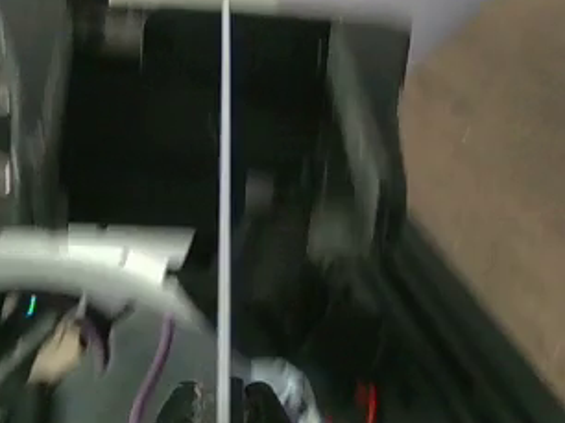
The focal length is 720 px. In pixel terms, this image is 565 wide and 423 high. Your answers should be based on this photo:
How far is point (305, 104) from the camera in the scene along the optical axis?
21.0 centimetres

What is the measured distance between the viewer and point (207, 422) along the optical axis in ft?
0.270

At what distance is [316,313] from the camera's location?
0.437m

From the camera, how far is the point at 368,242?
5.37 inches

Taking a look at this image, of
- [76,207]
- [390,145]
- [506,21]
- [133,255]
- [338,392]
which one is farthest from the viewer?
[506,21]

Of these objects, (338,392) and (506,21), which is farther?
(506,21)

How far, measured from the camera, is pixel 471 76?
0.594m

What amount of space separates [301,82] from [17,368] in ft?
2.652

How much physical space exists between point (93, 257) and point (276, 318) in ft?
0.401

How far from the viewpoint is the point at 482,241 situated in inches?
19.00

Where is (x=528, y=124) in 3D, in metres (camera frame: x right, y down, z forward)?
(0.170, -0.061, 0.515)

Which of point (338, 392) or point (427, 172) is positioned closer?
point (338, 392)

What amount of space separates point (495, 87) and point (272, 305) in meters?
0.282

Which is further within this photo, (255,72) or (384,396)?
(384,396)

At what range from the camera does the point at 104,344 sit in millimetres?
763

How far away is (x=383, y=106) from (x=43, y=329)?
0.851 m

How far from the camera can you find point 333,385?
46.2 cm

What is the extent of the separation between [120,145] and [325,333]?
27.0cm

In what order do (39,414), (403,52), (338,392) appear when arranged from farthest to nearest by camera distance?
(39,414)
(338,392)
(403,52)

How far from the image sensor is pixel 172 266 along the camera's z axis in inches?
16.14

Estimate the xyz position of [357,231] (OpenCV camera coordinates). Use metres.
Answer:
(0.014, 0.004, 0.145)

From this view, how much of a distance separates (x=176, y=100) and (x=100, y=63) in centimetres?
2.3

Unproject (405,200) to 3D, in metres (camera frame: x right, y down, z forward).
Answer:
(0.022, -0.002, 0.135)
